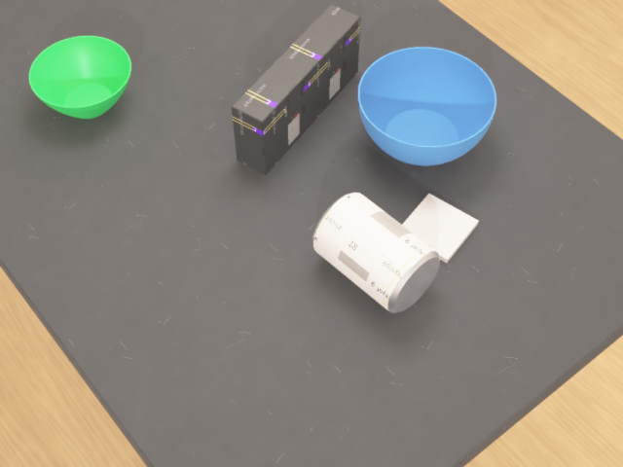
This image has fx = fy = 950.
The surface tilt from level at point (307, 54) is 0°.
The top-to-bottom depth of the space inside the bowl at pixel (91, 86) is 2 in.
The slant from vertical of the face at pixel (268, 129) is 0°.
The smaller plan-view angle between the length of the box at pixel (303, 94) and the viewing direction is 34°.
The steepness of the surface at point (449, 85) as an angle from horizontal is 60°.
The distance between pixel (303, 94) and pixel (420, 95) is 6 in.
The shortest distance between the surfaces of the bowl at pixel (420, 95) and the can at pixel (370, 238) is 3 in.
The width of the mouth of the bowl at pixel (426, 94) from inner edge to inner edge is 6 in.
